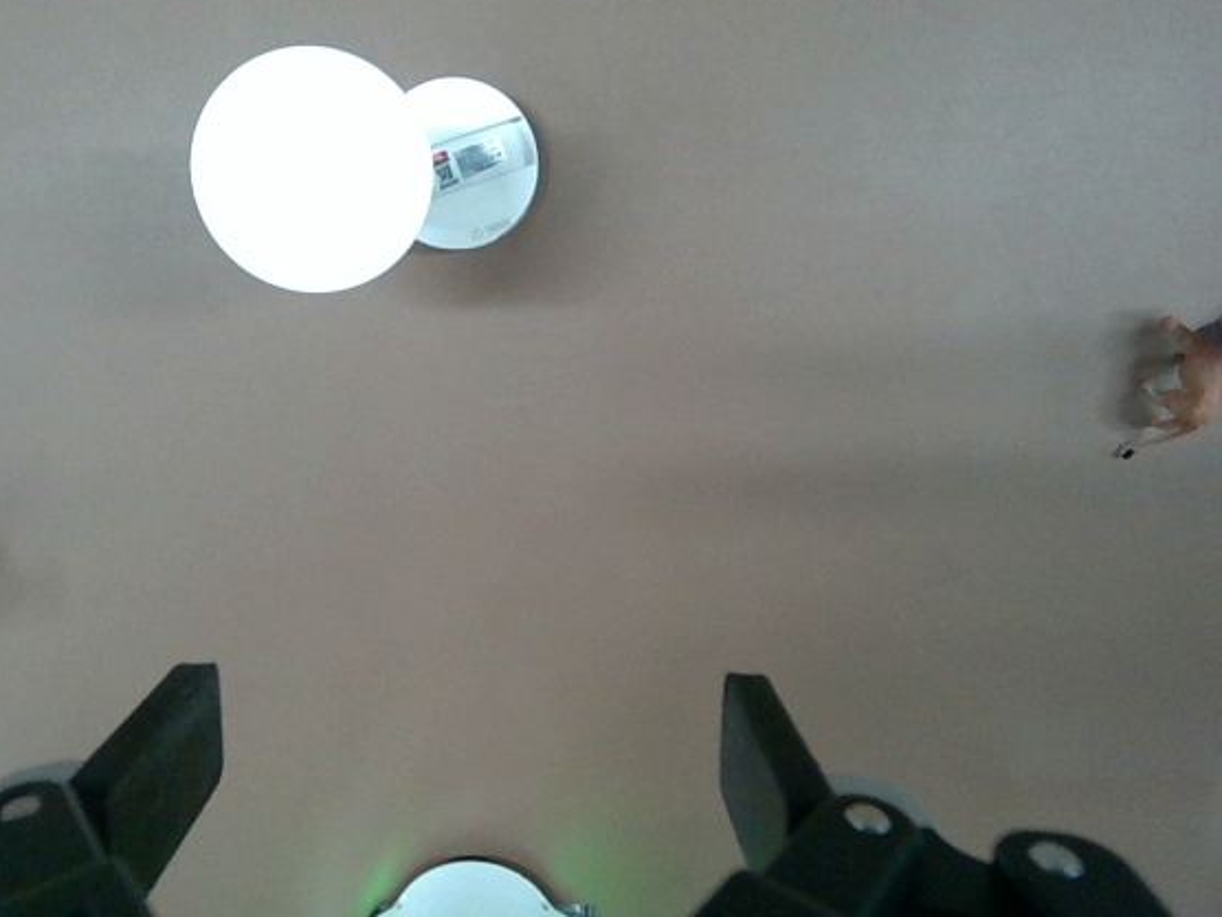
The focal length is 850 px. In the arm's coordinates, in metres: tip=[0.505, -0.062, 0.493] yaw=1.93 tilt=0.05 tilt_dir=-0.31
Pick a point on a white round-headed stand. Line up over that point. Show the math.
White round-headed stand: pixel (310, 168)
Spot straight below the gripper: (531, 398)
Error right in the image ≈ -0.101 m
Error up in the image ≈ 0.145 m
Image right, in the arm's axes = (cos(yaw), sin(yaw)) = (cos(1.93), sin(1.93)) = (-0.352, 0.936)
Image up, in the arm's axes = (-sin(yaw), cos(yaw)) = (-0.936, -0.352)
Move = error right * image right + error up * image up = -0.101 * (-0.352, 0.936) + 0.145 * (-0.936, -0.352) = (-0.100, -0.146) m
New position = tip + move = (0.505, -0.062) + (-0.100, -0.146) = (0.405, -0.208) m
Length of the move = sqrt((-0.100)^2 + (-0.146)^2) = 0.177 m
Lined up before the move (within 0.02 m)? 0.177 >= 0.02, so no
